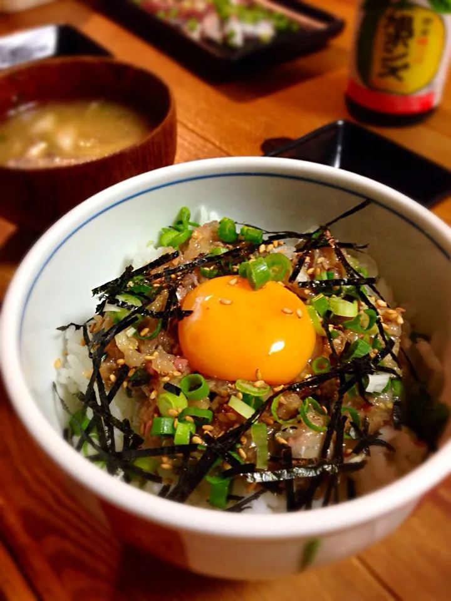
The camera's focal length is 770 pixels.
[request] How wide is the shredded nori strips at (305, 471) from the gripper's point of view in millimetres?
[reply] 3 mm
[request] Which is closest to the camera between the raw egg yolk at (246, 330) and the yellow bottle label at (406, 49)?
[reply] the raw egg yolk
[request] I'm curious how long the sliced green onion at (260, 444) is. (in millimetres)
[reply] 14 mm
